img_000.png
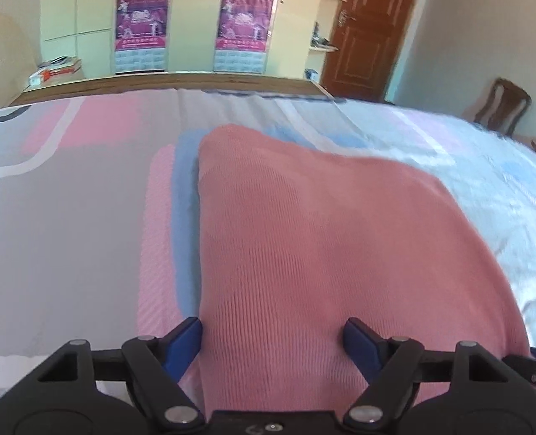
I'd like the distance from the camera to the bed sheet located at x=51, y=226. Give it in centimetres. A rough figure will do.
21 centimetres.
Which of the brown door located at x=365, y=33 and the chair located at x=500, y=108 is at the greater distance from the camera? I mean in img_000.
The brown door.
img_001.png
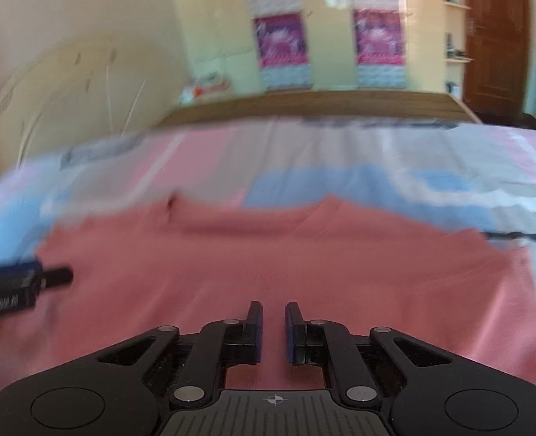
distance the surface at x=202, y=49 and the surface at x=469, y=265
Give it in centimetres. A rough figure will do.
263 centimetres.
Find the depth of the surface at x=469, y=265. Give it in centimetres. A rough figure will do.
18 centimetres.
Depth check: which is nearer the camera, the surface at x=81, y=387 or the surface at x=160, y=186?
The surface at x=81, y=387.
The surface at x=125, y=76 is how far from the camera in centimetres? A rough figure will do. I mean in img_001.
152 centimetres.
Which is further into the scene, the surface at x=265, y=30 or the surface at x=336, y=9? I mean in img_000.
The surface at x=336, y=9.
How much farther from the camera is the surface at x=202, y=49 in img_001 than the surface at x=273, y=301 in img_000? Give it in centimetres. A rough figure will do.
206 centimetres.
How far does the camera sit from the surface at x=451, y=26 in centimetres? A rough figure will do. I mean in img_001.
186 centimetres.
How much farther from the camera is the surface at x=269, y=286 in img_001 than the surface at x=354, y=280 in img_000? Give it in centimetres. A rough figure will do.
3 centimetres.
